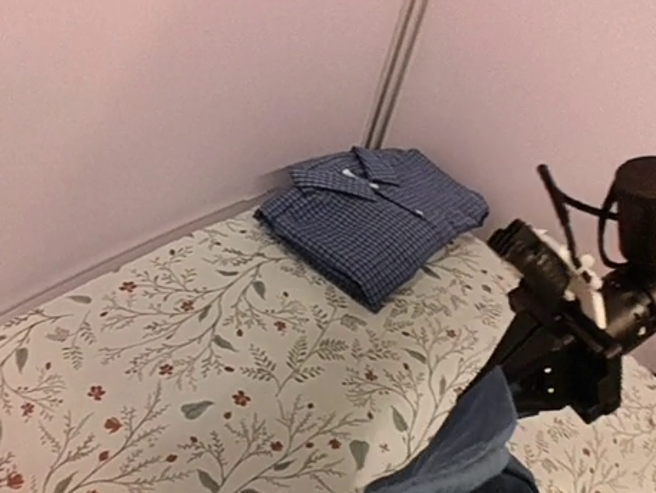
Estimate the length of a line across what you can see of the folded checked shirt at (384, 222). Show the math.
Actual size ≈ 22.1 cm
Edge pixels: (306, 161), (430, 257)
Apparent size = √((430 − 306)² + (257 − 161)²) = 157 px
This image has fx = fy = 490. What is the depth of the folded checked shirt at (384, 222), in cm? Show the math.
Depth = focal length × actual size / apparent size = 490 × 22.1 / 157 = 69.0 cm
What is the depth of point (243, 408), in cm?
45.8
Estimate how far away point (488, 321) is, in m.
0.63
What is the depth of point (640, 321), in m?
0.29
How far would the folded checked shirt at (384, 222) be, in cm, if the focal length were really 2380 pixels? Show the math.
Depth = focal length × actual size / apparent size = 2380 × 22.1 / 157 = 335.0 cm
